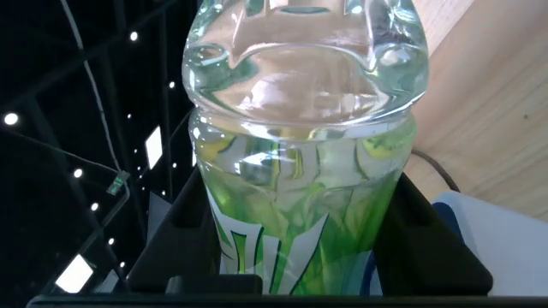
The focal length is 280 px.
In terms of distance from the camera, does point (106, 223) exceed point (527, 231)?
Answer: Yes
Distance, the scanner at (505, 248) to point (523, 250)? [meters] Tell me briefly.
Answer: About 0.006 meters.
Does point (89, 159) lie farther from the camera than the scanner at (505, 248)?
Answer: Yes
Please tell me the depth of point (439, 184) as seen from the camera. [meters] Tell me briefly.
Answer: Around 0.270 meters.
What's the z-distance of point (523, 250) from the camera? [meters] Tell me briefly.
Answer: Depth: 0.107 meters.
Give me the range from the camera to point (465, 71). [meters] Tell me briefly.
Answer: It's 0.302 meters away.
